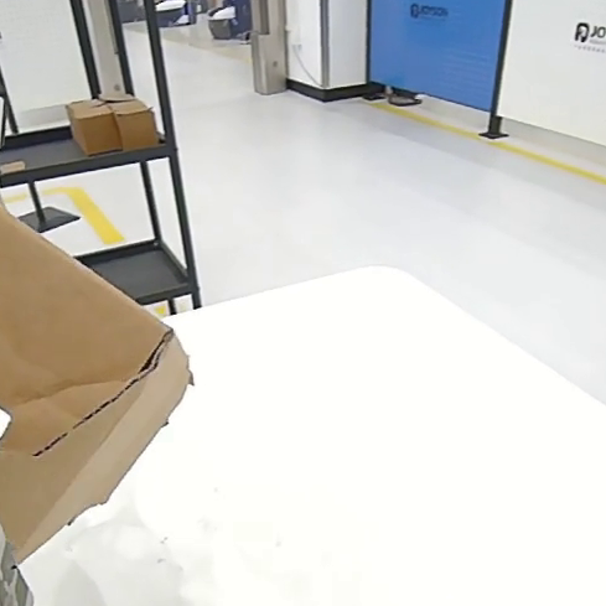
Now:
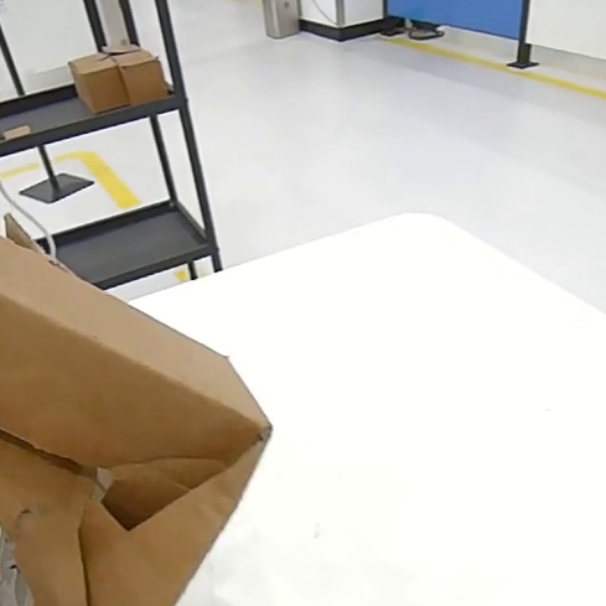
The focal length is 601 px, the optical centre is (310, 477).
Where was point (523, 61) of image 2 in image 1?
[494, 132]
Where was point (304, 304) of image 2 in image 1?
[276, 342]
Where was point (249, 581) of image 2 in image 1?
[214, 583]
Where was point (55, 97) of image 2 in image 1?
[49, 137]
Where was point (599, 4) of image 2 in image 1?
[565, 84]
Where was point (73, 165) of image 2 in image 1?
[60, 200]
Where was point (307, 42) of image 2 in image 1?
[293, 100]
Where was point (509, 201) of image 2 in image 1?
[476, 259]
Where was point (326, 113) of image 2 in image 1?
[308, 166]
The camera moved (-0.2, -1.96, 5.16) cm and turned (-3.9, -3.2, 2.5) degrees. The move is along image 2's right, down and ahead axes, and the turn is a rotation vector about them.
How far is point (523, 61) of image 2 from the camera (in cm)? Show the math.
In image 1: (494, 132)
Lens distortion: too large to triangulate
Depth by eye ≈ 315.3 cm
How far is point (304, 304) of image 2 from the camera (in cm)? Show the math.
In image 1: (276, 342)
Lens distortion: small
Corrected for the turn = (276, 342) rotated by (3.9, 3.2, -2.5) degrees = (302, 300)
Shift in y = 300 − 304 = -4 px, too small to triangulate
Depth by eye ≈ 62.6 cm
